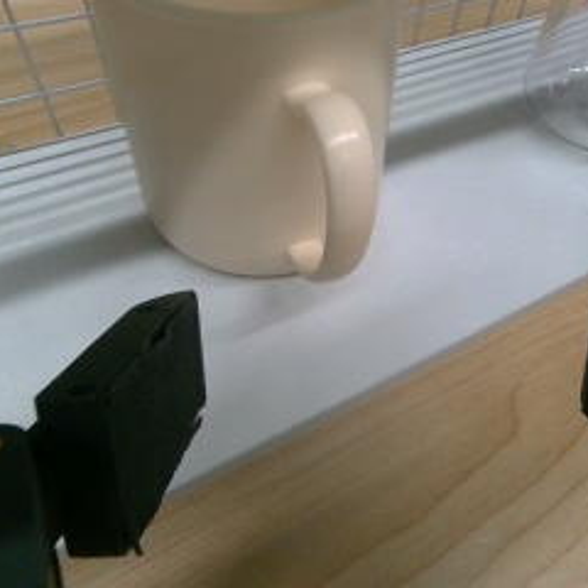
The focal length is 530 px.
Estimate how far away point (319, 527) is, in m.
0.154
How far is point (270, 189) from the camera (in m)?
0.144
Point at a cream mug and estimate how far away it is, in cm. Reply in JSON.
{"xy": [251, 79], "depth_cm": 11.7}
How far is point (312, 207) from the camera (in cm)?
15.1
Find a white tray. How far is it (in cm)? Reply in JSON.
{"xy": [6, 251], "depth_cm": 18.1}
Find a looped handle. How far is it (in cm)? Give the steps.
Position in the image: (327, 258)
Opposite edges: (331, 91), (334, 277)
Apparent size = √((334 - 331)² + (277 - 91)²) = 186 px
Real size ≈ 4.4 cm
Distance = focal length × real size / apparent size = 530 × 4.4 / 186 = 12.5 cm
